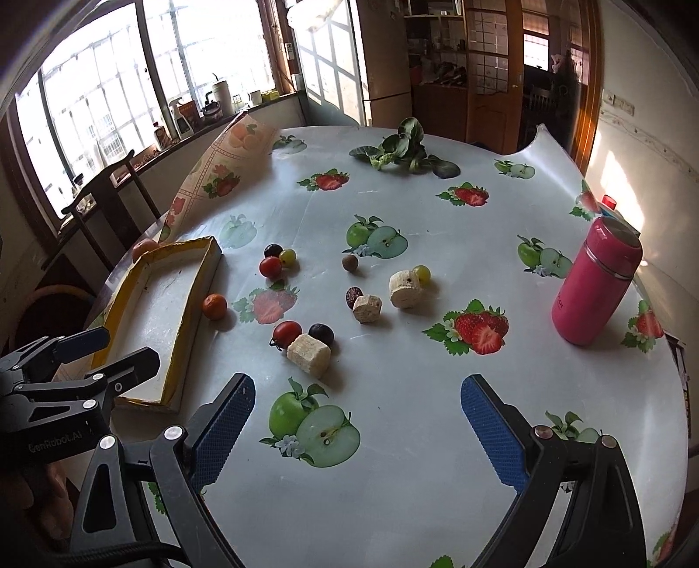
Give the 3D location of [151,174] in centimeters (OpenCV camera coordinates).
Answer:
(-105.3, -64.7, 96.8)

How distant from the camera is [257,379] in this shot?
0.268m

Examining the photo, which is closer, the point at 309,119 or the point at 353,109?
the point at 353,109

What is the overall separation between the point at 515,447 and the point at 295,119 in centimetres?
206.2

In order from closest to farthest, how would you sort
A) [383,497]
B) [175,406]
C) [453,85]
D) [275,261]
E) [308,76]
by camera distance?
[383,497] → [175,406] → [275,261] → [308,76] → [453,85]

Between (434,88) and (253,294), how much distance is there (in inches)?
81.88

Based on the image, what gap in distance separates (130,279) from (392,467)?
512mm

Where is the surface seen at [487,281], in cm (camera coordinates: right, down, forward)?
(16.5, -2.4, 30.9)

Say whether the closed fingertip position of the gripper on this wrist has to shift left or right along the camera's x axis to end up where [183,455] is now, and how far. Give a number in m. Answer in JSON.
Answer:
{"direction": "left", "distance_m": 0.053}

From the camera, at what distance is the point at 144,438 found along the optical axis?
221 millimetres

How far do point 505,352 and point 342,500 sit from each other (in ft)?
0.685

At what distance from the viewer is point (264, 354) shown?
289 millimetres

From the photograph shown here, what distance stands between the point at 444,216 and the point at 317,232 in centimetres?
20.2

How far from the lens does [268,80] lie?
1308 millimetres

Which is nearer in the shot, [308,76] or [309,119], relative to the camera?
[308,76]

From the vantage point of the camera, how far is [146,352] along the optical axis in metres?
0.123

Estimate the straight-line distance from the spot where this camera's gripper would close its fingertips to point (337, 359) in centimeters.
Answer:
14.7

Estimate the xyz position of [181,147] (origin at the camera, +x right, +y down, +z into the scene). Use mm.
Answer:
(-936, -815, 1033)

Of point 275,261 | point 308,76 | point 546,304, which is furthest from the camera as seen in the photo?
point 308,76

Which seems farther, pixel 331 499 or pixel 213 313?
pixel 213 313

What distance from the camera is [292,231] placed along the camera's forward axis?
0.420 m

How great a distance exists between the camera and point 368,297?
0.286 meters

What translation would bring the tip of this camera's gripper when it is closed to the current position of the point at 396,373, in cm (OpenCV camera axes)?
(3.7, 3.4, 12.3)

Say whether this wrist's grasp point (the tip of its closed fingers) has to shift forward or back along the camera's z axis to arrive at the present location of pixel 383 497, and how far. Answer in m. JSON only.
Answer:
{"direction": "forward", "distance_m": 0.046}

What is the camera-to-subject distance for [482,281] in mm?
311

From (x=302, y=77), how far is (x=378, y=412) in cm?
203.7

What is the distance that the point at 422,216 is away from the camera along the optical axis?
1.309 ft
